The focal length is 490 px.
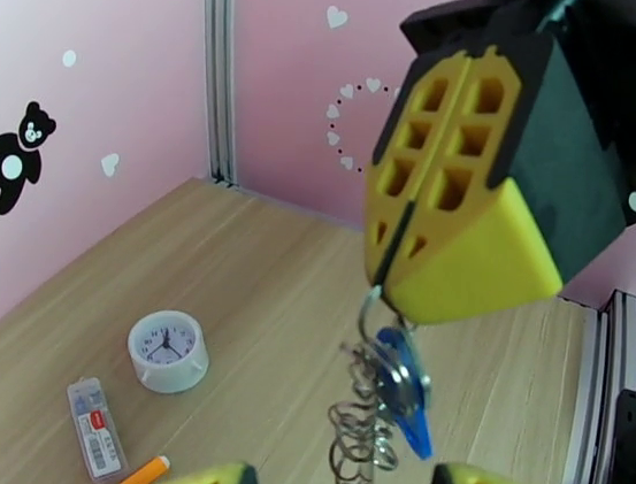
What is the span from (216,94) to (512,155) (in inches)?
31.79

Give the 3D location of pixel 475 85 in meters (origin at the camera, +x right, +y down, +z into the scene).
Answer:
(0.036, -0.036, 0.103)

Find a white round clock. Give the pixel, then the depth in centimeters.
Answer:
(168, 350), 49.5 centimeters

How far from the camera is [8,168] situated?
517 millimetres

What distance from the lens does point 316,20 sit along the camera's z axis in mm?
691

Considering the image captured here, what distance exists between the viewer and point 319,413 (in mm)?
470

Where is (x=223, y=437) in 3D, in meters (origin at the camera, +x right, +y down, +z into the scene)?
(-0.095, 0.192, 0.441)

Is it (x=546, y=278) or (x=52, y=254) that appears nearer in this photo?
(x=546, y=278)

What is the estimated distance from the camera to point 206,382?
1.624 ft

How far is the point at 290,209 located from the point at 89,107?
14.17 inches

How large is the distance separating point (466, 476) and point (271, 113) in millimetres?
792

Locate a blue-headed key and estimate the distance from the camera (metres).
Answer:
[408,398], 0.109 metres

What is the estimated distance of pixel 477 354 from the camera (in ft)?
1.761

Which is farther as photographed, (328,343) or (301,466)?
(328,343)

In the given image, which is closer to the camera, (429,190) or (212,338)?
(429,190)

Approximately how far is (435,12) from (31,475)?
510mm

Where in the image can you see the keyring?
(359, 461)

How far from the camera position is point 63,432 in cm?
42.1

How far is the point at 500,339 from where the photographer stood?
0.558 meters

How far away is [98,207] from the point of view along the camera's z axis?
0.685m
